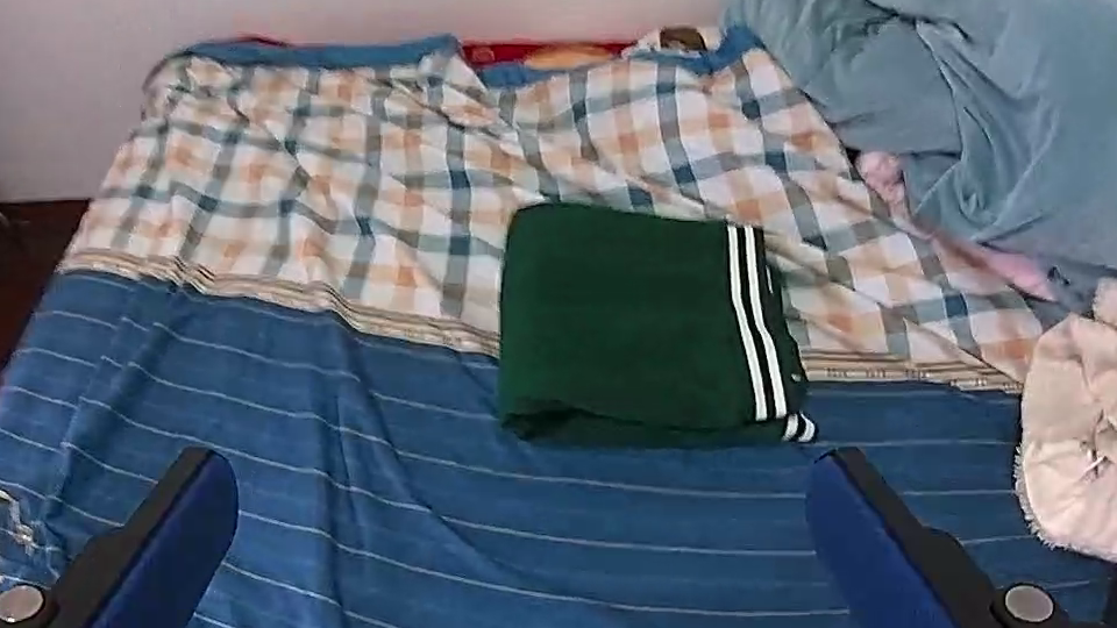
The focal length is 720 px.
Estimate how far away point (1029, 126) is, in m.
0.642
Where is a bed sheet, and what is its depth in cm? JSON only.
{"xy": [513, 620], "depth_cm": 57.8}
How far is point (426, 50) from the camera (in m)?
1.143
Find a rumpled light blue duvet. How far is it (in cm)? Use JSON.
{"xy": [1072, 85], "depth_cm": 58.2}
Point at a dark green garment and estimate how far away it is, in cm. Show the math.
Location: (635, 323)
Endpoints: (500, 322), (789, 328)
Size in pixels = √((789 - 500)² + (328 - 322)²) = 289 px
Physical size ≈ 30.8 cm
Distance from the camera = focal length × physical size / size in pixels = 720 × 30.8 / 289 = 76.7 cm
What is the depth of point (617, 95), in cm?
100.5
